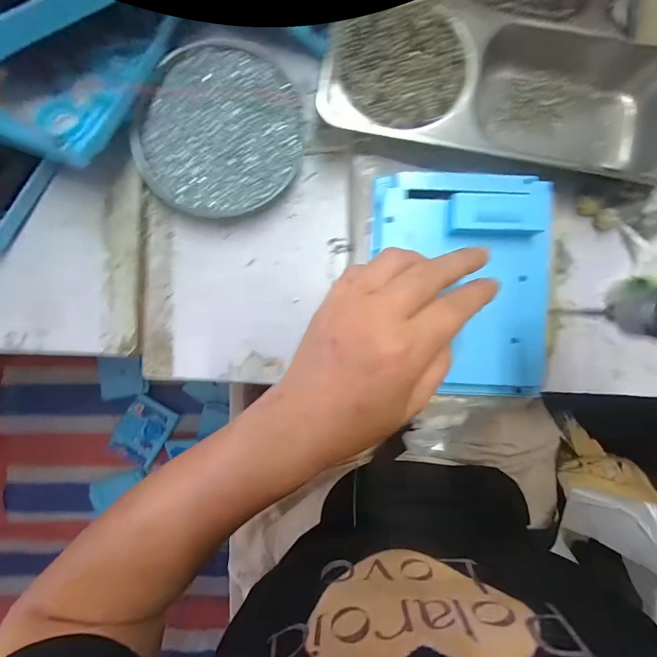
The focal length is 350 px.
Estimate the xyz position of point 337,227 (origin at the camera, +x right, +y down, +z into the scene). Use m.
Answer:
(0.008, -0.089, 0.307)

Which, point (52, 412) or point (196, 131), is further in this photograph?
point (52, 412)

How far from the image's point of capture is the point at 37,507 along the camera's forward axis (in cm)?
105.0

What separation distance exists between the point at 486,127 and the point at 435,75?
65mm

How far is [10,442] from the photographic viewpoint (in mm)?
989

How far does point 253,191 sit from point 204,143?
0.057 metres

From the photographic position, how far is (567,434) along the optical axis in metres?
0.655

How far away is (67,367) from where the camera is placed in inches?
45.96

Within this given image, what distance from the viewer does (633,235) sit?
300 mm

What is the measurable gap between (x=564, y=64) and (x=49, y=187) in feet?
1.561

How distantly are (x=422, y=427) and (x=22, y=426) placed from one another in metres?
1.242

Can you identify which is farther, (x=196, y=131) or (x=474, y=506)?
(x=474, y=506)

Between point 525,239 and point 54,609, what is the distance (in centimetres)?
38.5

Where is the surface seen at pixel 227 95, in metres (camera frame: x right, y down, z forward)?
(-0.084, -0.194, 0.289)

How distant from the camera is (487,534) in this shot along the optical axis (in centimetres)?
32.5

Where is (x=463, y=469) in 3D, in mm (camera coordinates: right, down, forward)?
(140, 147, 360)

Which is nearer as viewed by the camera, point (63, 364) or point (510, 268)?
point (510, 268)

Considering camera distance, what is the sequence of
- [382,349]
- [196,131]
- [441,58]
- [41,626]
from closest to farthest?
[382,349]
[41,626]
[441,58]
[196,131]

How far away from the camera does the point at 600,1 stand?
27.3 centimetres

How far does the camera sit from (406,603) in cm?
16.9

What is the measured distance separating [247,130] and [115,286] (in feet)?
0.570

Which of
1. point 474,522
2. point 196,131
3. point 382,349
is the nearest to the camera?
point 382,349

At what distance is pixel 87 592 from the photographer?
21.2cm
